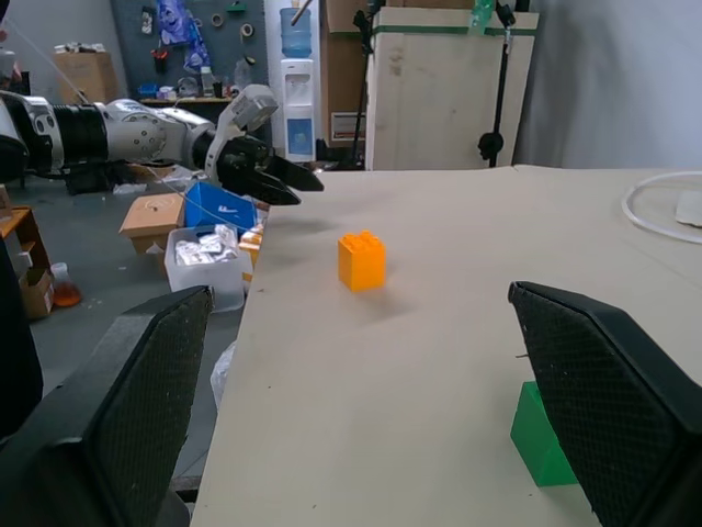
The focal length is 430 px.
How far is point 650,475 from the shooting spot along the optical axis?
0.197 feet

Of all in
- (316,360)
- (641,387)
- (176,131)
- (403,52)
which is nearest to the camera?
(641,387)

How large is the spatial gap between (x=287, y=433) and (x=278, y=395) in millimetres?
31

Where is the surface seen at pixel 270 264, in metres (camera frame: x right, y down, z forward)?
(-0.075, 0.002, 0.439)

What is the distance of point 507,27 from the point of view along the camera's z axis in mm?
1244

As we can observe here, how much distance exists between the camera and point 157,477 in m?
0.072

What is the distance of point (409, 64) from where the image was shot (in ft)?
4.162

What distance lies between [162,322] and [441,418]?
209 millimetres

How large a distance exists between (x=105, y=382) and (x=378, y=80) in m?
1.346

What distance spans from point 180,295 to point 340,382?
0.205 metres

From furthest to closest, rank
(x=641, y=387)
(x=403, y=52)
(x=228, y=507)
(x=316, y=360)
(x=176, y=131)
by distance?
(x=403, y=52)
(x=176, y=131)
(x=316, y=360)
(x=228, y=507)
(x=641, y=387)

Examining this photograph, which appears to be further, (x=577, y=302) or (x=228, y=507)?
(x=228, y=507)

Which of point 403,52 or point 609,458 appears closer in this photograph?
point 609,458

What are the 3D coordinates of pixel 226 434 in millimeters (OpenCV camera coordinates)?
(-66, 97, 243)

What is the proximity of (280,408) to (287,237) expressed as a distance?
0.265m

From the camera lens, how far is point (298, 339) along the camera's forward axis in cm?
32.5

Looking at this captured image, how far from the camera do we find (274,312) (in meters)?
0.359

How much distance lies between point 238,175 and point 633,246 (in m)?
0.422

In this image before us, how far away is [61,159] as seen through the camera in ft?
1.277

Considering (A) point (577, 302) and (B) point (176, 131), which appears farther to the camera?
(B) point (176, 131)

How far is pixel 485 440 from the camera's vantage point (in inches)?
9.17

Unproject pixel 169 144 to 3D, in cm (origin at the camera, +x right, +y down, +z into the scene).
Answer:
(-18.4, -12.4, 45.5)

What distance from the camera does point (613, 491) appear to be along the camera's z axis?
67 millimetres
